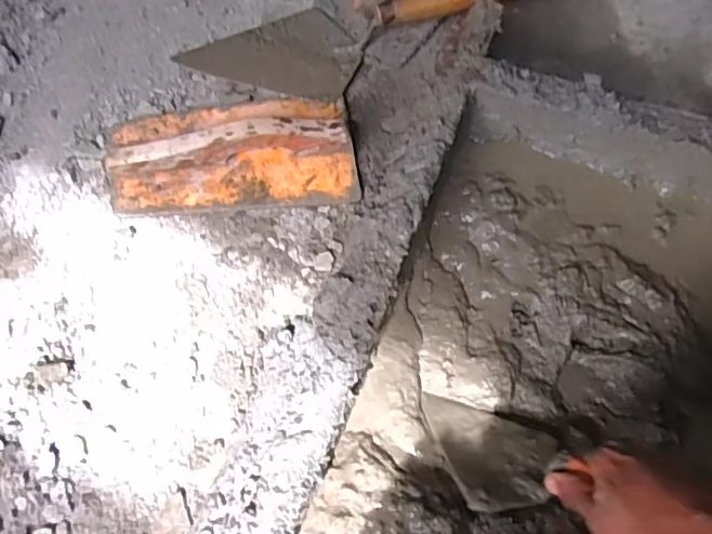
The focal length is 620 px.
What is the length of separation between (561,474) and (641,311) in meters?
0.231

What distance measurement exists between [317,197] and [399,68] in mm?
215

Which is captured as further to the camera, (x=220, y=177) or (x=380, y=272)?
(x=220, y=177)

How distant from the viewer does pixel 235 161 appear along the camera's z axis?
705 millimetres

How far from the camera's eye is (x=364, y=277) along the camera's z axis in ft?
1.806

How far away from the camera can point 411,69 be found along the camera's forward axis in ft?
2.556

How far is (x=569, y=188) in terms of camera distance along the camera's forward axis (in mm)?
679

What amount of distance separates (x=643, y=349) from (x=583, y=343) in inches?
2.19

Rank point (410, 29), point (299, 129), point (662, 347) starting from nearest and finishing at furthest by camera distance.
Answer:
1. point (662, 347)
2. point (299, 129)
3. point (410, 29)

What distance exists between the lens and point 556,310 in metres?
0.620

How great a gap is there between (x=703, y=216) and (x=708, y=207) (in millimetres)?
11

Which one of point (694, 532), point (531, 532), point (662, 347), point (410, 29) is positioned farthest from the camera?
point (410, 29)

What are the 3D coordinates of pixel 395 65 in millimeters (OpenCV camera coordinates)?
(49, -252, 780)

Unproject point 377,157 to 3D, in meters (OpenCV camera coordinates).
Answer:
(0.025, -0.128, 0.729)

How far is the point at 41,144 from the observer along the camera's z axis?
743 millimetres

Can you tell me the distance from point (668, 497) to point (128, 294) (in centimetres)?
53.2

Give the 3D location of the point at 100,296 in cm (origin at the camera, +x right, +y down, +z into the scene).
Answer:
(-27.4, 3.2, 66.7)

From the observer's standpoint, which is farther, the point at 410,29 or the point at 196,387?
the point at 410,29

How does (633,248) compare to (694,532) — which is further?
(633,248)

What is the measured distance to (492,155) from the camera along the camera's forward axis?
699 mm

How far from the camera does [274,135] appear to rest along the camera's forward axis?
2.204ft

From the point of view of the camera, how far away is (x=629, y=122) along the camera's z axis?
2.003 feet

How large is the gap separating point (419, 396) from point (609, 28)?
1.839 ft
